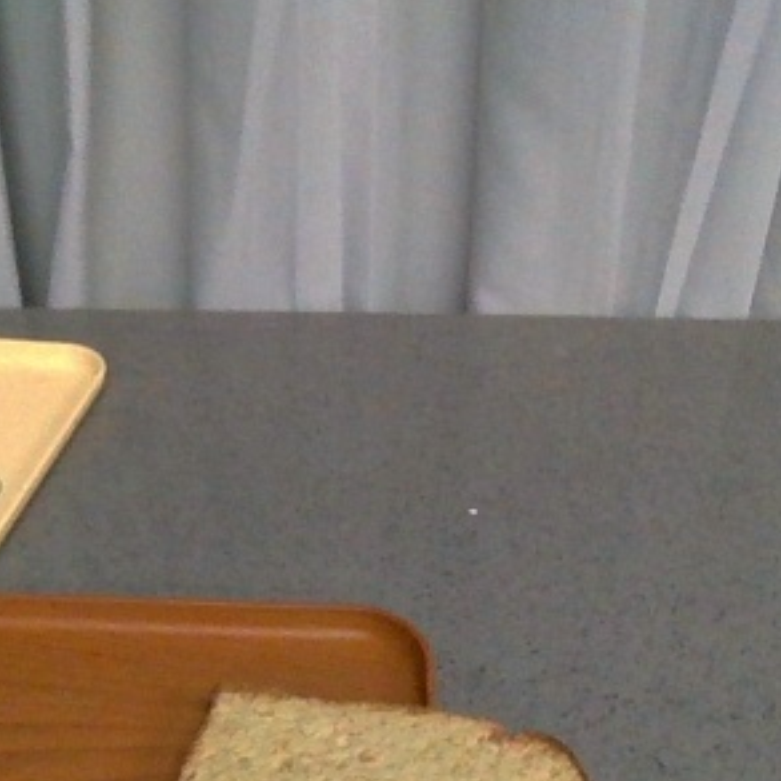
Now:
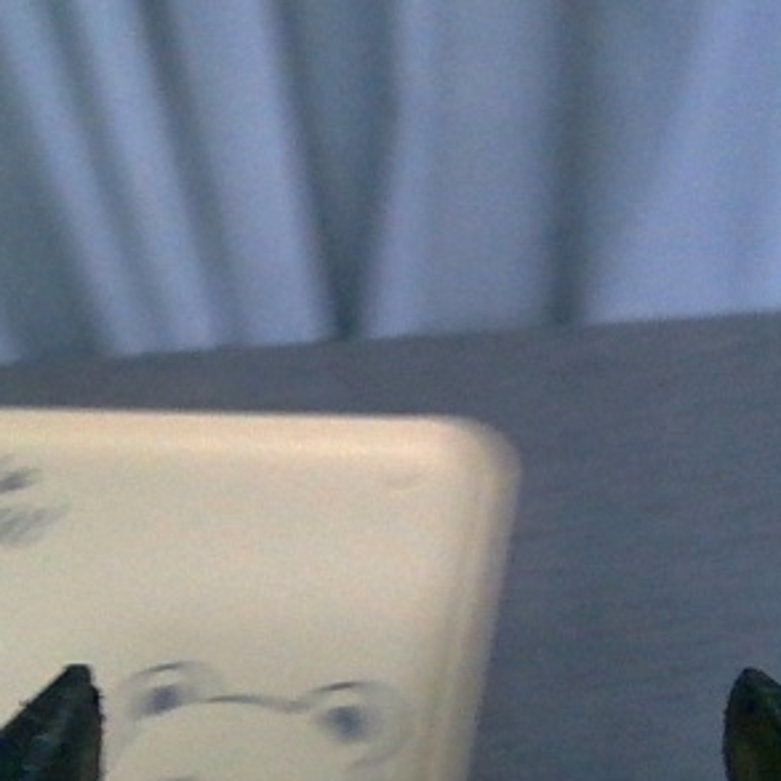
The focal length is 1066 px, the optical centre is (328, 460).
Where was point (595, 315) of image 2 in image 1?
[199, 304]
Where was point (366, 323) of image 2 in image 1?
[45, 296]
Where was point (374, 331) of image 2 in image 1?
[50, 302]
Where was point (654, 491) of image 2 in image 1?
[197, 393]
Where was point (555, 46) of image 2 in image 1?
[166, 121]
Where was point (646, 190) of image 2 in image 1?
[221, 218]
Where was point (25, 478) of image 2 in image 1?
out of view
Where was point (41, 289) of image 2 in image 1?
out of view
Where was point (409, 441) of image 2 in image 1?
[52, 358]
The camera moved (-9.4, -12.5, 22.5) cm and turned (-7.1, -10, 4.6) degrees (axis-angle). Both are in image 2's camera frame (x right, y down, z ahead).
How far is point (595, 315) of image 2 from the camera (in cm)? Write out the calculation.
Match in image 1: (199, 304)
Lens distortion: small
Corrected for the turn = (199, 304) rotated by (7.1, 10, -4.6) degrees = (367, 171)
Shift in x = 367 − 595 = -228 px
Pixels from centre = 367 − 328 = 39 px
Depth = (focal length × move right − pixels from centre × move ahead) / shift = (1066 × (-9.4) − 39 × 22.5) / (-228) = (-10020.4 − 877.5) / (-228) = -10897.9 / (-228) = 47.8 cm
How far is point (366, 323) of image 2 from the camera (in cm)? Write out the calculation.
Match in image 1: (45, 296)
Lens distortion: small
Corrected for the turn = (45, 296) rotated by (7.1, 10, -4.6) degrees = (215, 181)
Shift in x = 215 − 366 = -151 px
Pixels from centre = 215 − 328 = -113 px
Depth = (focal length × move right − pixels from centre × move ahead) / shift = (1066 × (-9.4) − (-113) × 22.5) / (-151) = (-10020.4 − (-2542.5)) / (-151) = -7477.9 / (-151) = 49.5 cm
